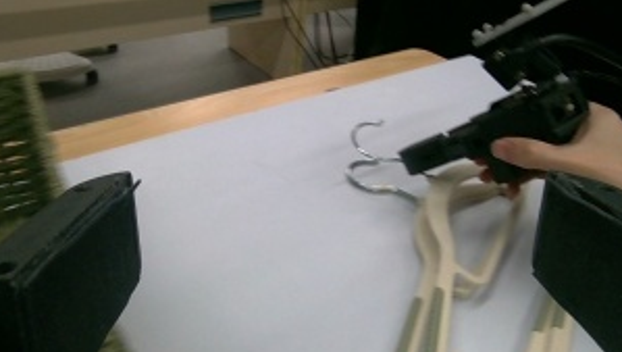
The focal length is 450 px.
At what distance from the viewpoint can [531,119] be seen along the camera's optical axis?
0.309m

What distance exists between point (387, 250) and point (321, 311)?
8.2 cm

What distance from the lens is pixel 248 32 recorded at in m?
2.027

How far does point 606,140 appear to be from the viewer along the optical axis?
303 mm

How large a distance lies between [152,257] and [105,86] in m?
1.688

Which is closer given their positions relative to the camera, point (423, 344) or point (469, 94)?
point (423, 344)

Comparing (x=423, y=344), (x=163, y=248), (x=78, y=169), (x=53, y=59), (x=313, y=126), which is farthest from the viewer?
(x=53, y=59)

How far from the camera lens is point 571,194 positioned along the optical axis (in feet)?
0.284

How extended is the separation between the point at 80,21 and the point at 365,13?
36.25 inches

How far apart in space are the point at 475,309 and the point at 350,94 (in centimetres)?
32.7

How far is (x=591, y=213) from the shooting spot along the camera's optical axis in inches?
3.20

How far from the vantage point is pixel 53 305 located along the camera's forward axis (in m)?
0.064

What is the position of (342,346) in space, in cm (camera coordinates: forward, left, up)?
(29.0, -1.9, -10.8)

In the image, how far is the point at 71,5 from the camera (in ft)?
4.118

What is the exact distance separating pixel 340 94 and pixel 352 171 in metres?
0.163

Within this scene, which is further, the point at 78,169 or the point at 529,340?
the point at 78,169

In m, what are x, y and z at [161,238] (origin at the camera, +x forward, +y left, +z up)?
(0.351, 0.118, -0.049)

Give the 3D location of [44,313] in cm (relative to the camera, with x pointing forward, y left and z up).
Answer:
(6.2, 3.7, -1.9)

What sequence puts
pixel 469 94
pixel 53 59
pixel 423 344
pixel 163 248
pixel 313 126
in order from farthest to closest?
1. pixel 53 59
2. pixel 469 94
3. pixel 313 126
4. pixel 163 248
5. pixel 423 344

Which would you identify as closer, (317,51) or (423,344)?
(423,344)

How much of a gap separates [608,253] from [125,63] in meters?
2.161

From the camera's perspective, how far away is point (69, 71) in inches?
67.07

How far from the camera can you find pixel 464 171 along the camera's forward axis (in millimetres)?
433
